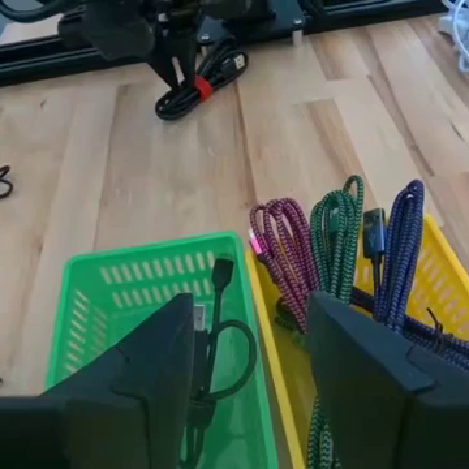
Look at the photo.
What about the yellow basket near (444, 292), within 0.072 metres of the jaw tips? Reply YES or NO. NO
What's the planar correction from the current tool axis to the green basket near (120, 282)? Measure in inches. left by 2.9 inches and down by 2.8 inches
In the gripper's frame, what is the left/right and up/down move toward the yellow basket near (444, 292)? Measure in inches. right by 4.6 inches and down by 2.1 inches
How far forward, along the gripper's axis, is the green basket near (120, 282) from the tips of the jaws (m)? 0.158 metres
